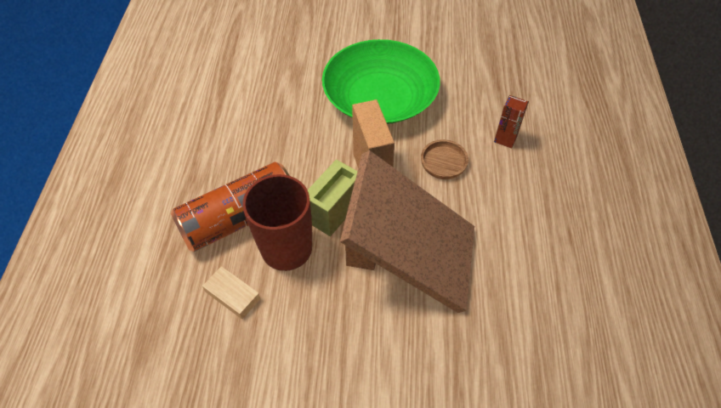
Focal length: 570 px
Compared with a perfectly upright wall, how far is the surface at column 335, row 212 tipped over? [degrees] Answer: 0 degrees
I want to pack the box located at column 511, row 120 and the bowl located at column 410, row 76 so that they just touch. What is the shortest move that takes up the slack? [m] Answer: 0.087 meters
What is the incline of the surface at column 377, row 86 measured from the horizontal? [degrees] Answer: 0 degrees
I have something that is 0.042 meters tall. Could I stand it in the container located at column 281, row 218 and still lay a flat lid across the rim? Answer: yes
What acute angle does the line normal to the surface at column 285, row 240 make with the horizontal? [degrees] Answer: 2 degrees
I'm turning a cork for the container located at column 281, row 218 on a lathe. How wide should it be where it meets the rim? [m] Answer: 0.061 meters
